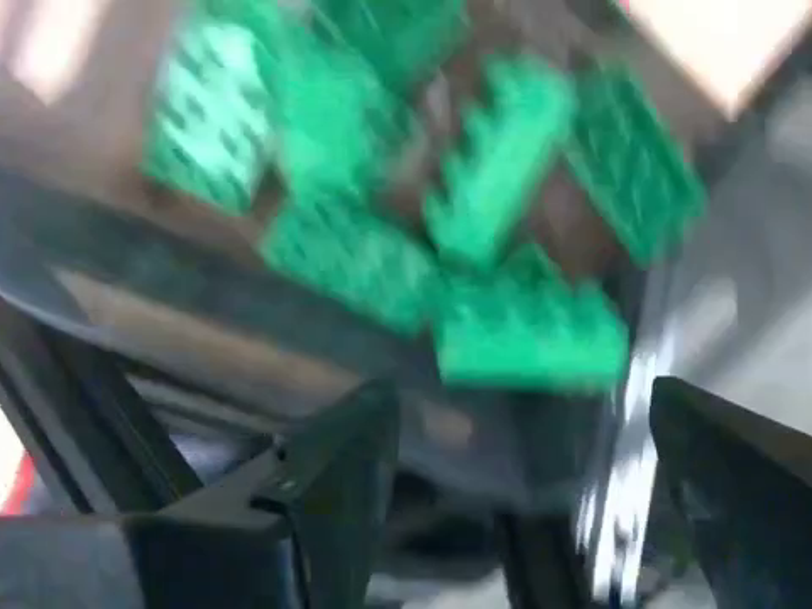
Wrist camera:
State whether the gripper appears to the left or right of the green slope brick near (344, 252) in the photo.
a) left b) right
b
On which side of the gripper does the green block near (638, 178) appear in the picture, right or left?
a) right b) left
a
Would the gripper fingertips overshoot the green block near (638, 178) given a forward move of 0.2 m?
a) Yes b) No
a
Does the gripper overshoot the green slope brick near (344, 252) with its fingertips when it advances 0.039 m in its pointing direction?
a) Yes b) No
b
